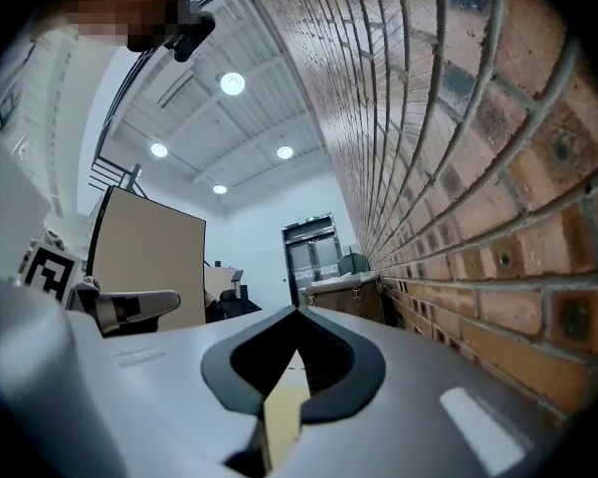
Distance of the point at (278, 147) from camera < 1100 cm? Write 1 for yes and 0 for no.
1
If I'm looking through this camera, how far away is the point at (167, 236)?
I'd estimate 98 cm.
What's the depth of the point at (268, 302) in this frame?
496 cm from the camera.
Find how much deeper the point at (242, 174) is than the point at (399, 189) in this image.
Around 547 cm, I think.
How much distance separates the camera from the point at (422, 178)?
22 cm or so.
distance from camera to the point at (304, 168)?
The depth is 555 cm.
